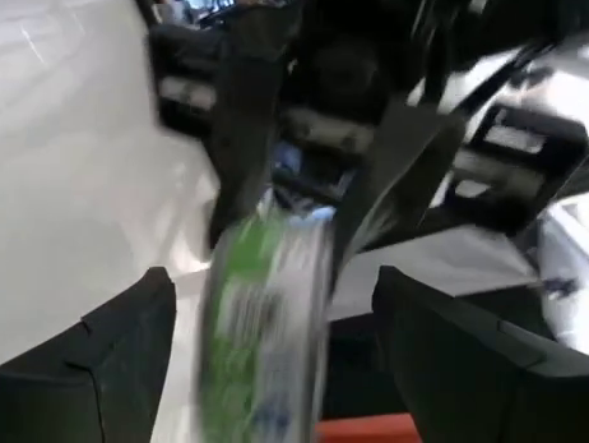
Prompt: Estimate the straight-line distance from the gripper tips to the tin near (261,322). I need it in centimeters.
Response: 0.9

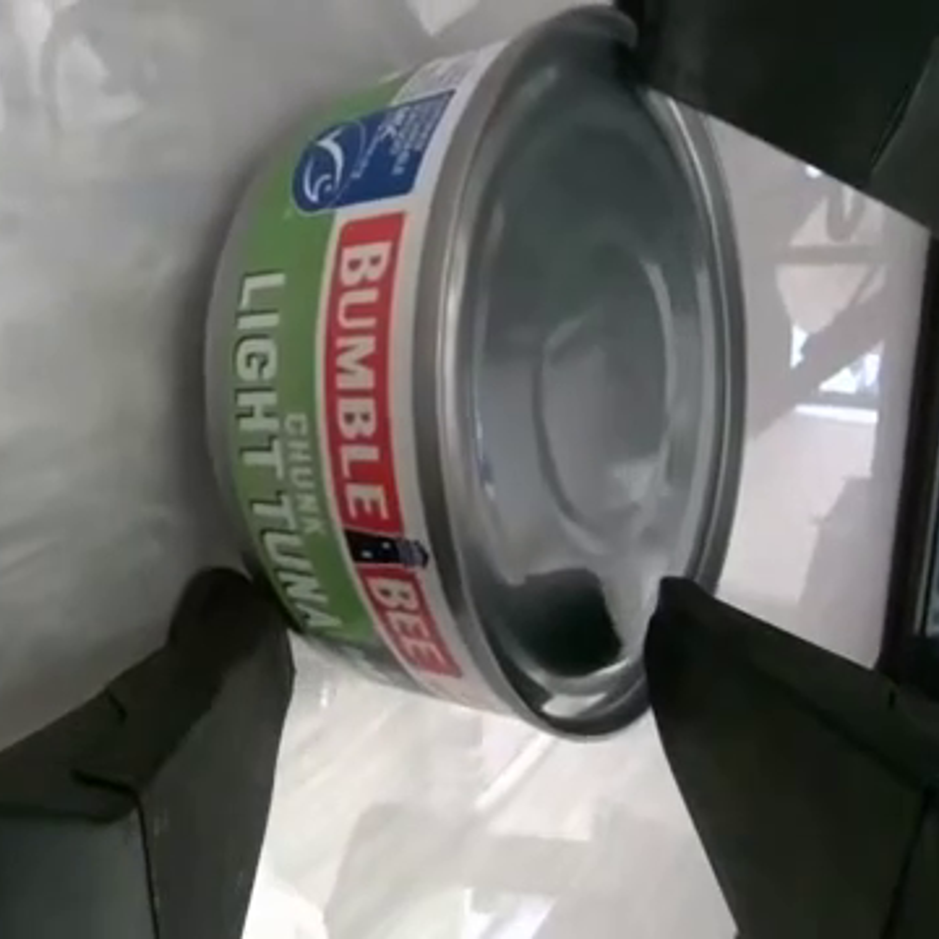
Prompt: Estimate the straight-line distance from the gripper tips to the green-labelled tuna can near (431,392). I need it in centimeters.
Response: 4.3

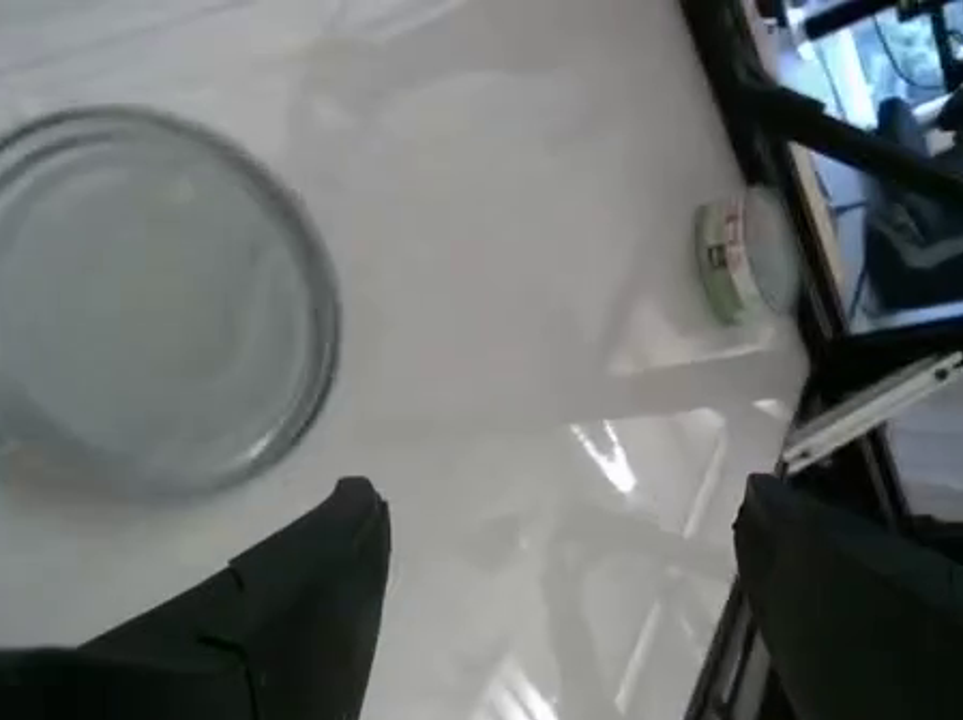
Prompt: Estimate the straight-line distance from the gripper tips to the can near (738,258). I need it in centimeters.
Response: 37.0

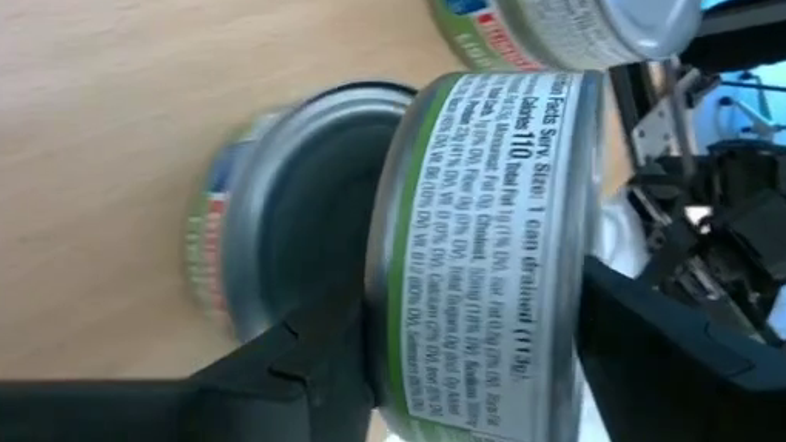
Prompt: Estimate the straight-line distance from the gripper tips to the green-labelled can near (487,253). I need it in centimeters.
Response: 2.7

